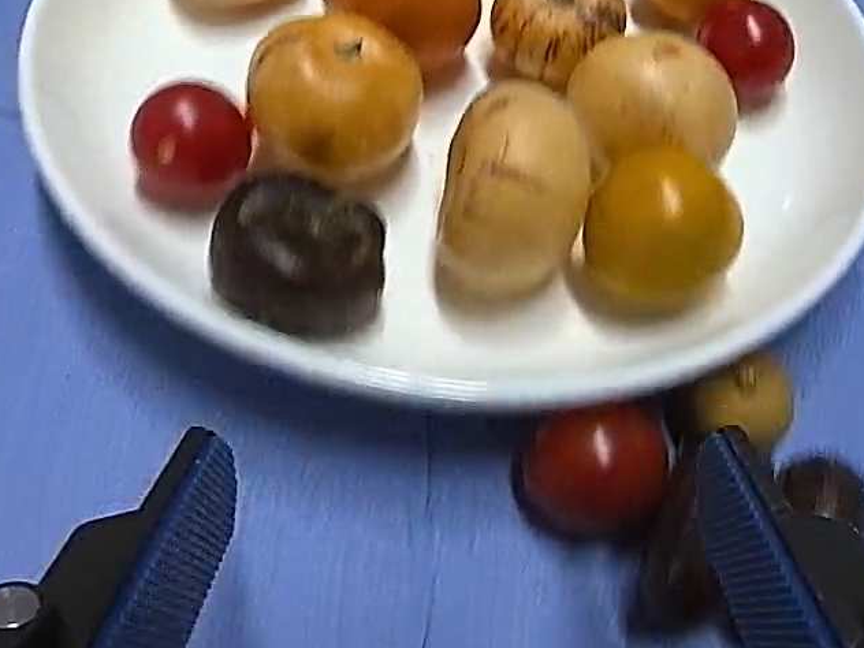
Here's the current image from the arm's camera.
Hauling the pale yellow fruit at x=521, y=166 over to the red tomato at x=187, y=129, which side of the pale yellow fruit at x=521, y=166 is the trailing side, right or left?
=> right
Suppose an object were set at the exact midpoint of the red tomato at x=187, y=129 and the pale yellow fruit at x=521, y=166. Would it show up right of the red tomato at x=187, y=129 in the image?
=> yes
